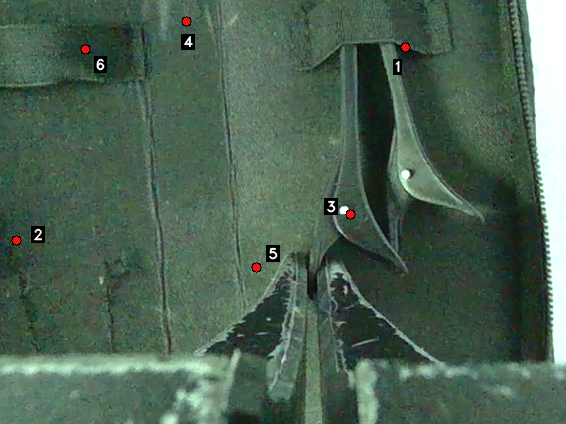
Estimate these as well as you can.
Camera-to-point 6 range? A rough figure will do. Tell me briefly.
Estimated at 15 cm.
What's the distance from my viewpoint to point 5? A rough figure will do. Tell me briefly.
It's about 15 cm away.
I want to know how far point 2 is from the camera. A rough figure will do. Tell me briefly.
Roughly 14 cm from the viewpoint.
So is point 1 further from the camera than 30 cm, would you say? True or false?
false
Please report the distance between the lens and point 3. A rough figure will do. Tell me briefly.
Roughly 13 cm.
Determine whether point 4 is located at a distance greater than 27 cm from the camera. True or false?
false
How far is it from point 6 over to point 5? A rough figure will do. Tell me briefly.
~8 cm
